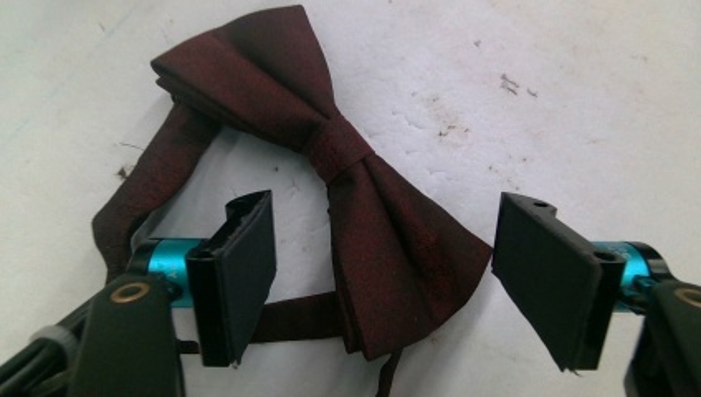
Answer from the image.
What's the spatial distance between the spot at (124, 134) and the spot at (81, 60)?
1) 34 mm
2) 62 mm
Answer: 1)
Depth estimate for the spot at (124, 134), please.
1) 127 mm
2) 65 mm
Answer: 1)
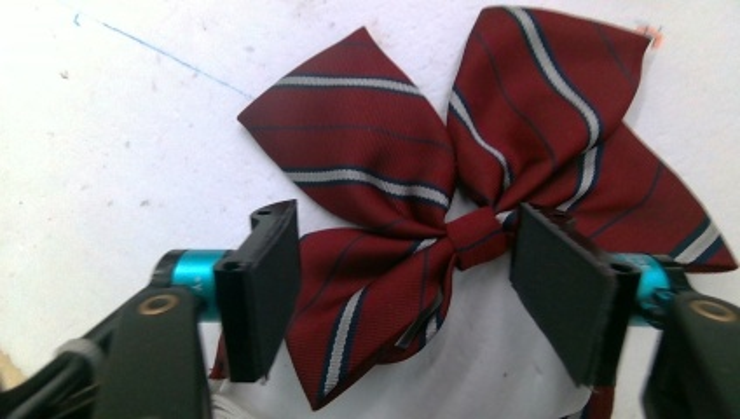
What's the spatial distance between the spot at (295, 68) and the spot at (386, 126)?
1) 48 mm
2) 21 mm
3) 31 mm
Answer: 1)
Depth estimate for the spot at (386, 126), please.
1) 70 mm
2) 136 mm
Answer: 2)
